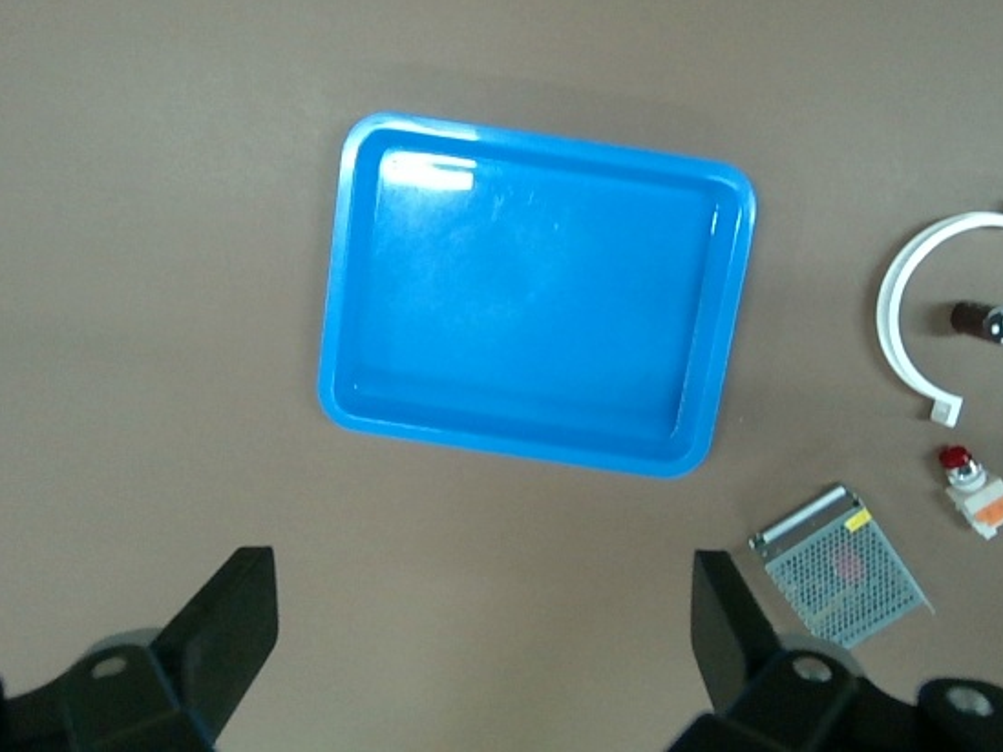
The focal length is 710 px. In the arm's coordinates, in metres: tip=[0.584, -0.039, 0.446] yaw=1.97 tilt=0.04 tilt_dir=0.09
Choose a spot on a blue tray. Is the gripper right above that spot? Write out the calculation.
Blue tray: pixel (532, 287)
Going straight down, the gripper lands at: (522, 329)
Error right in the picture ≈ 0.009 m
Error up in the picture ≈ 0.036 m
Picture right, in the arm's axes = (cos(yaw), sin(yaw)) = (cos(1.97), sin(1.97)) = (-0.389, 0.921)
Picture up, in the arm's axes = (-sin(yaw), cos(yaw)) = (-0.921, -0.389)
Move = error right × picture right + error up × picture up = 0.009 × (-0.389, 0.921) + 0.036 × (-0.921, -0.389) = (-0.037, -0.006) m
New position = tip + move = (0.584, -0.039) + (-0.037, -0.006) = (0.547, -0.045) m
Distance to move = √((-0.037)² + (-0.006)²) = 0.037 m
Lined up (within 0.02 m)? 0.037 ≥ 0.02, so no
